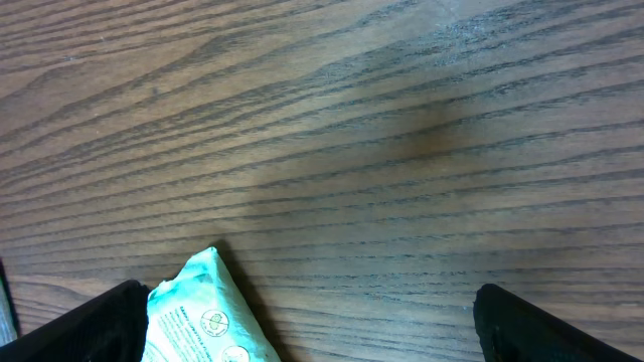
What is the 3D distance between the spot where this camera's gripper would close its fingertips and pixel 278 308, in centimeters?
7.7

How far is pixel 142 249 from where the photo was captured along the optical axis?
17.7 centimetres

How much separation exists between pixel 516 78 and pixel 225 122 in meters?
0.12

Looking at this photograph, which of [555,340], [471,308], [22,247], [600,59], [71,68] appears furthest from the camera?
[22,247]

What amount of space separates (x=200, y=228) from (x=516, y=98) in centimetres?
14.9

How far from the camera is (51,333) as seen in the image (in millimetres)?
63

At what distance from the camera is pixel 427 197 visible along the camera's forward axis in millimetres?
132

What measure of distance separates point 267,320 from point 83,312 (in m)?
0.11

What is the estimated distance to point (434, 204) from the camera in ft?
0.43

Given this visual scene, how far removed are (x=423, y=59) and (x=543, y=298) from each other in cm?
10.5

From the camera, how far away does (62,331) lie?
0.212ft

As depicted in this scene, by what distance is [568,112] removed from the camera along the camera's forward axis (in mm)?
113

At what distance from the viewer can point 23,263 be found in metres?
0.21

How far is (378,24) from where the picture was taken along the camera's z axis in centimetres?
12.2

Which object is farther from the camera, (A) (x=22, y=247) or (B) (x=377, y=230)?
(A) (x=22, y=247)

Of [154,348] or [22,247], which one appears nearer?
[154,348]

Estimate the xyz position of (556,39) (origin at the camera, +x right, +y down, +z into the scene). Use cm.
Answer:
(8.0, -4.7, 10.9)

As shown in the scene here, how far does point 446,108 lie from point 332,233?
0.07m

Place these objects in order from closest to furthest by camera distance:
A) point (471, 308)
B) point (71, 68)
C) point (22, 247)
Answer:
point (471, 308) < point (71, 68) < point (22, 247)

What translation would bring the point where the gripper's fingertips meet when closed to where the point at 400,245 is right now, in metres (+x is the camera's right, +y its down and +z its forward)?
(0.035, -0.006, 0.044)

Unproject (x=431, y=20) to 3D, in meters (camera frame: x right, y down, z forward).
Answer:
(0.041, -0.058, 0.118)

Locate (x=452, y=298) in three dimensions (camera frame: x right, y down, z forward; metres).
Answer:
(0.057, 0.051, 0.138)

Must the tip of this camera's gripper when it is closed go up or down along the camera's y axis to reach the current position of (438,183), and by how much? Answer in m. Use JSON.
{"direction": "up", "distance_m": 0.033}

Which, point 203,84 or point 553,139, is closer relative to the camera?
point 553,139

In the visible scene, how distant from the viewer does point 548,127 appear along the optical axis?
115 millimetres

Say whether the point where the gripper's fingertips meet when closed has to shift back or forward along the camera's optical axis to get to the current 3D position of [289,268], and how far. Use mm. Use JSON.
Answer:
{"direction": "forward", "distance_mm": 61}
